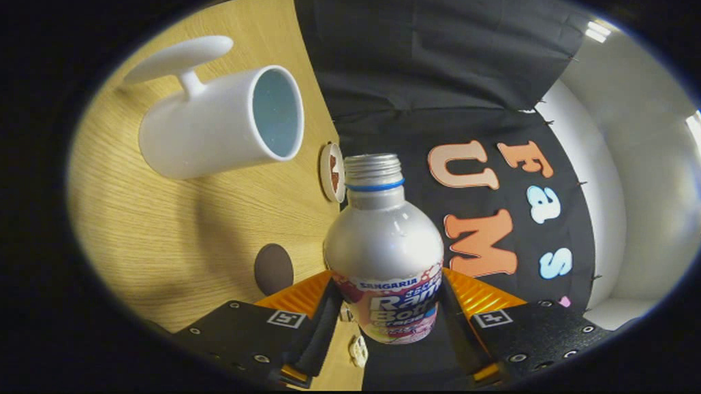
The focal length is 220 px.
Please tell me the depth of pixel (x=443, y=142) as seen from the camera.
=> ~84.6 centimetres
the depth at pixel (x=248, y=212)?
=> ~24.8 centimetres
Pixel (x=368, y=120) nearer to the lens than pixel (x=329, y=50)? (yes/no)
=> no
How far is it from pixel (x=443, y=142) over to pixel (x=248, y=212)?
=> ~83.3 centimetres
